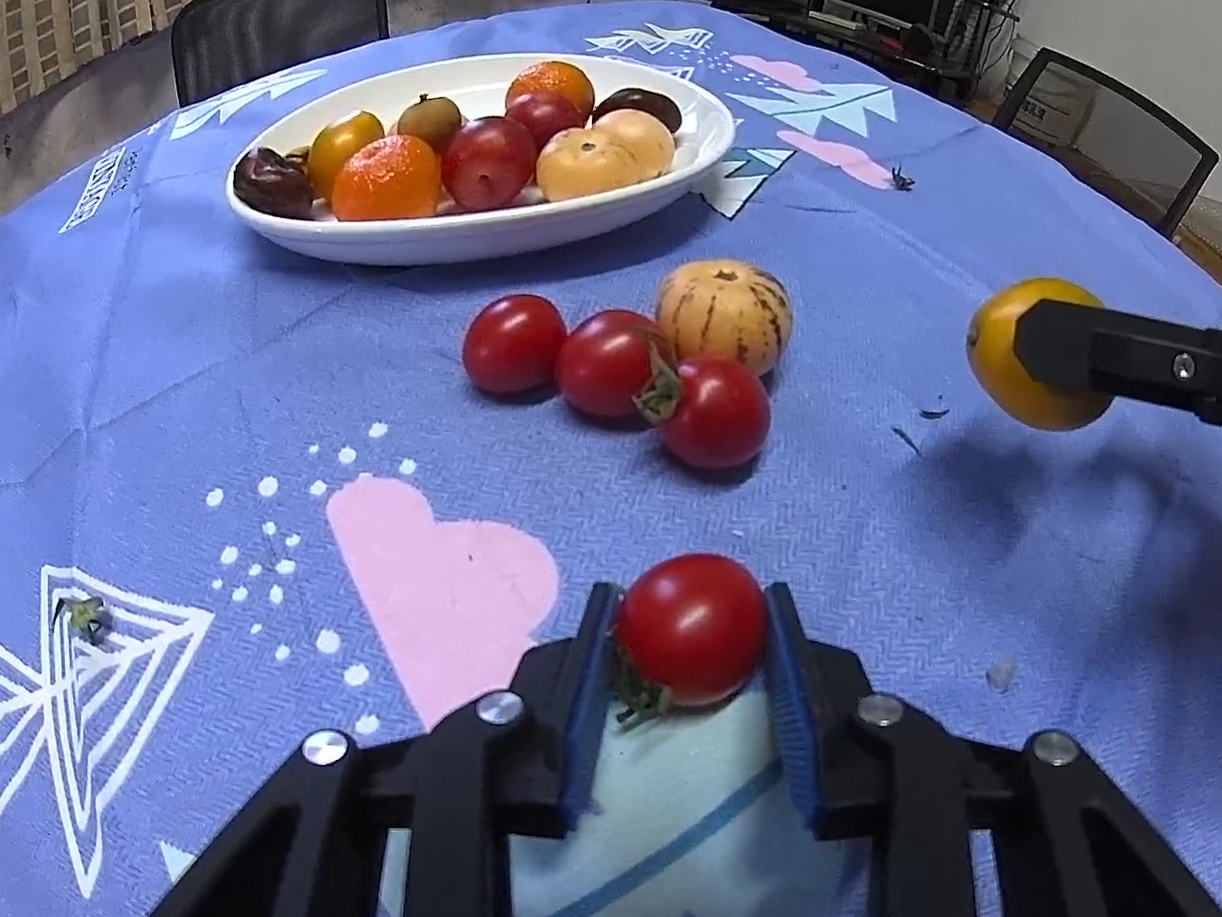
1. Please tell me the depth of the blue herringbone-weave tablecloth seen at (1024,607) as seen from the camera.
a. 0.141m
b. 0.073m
a
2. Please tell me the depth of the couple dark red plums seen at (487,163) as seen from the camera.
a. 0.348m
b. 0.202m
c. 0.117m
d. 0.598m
b
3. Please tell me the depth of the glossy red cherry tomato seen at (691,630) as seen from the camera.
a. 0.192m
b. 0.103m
b
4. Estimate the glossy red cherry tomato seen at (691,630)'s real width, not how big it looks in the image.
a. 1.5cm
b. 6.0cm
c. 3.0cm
c
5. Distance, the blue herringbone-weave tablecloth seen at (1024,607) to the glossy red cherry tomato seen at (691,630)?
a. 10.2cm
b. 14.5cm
a
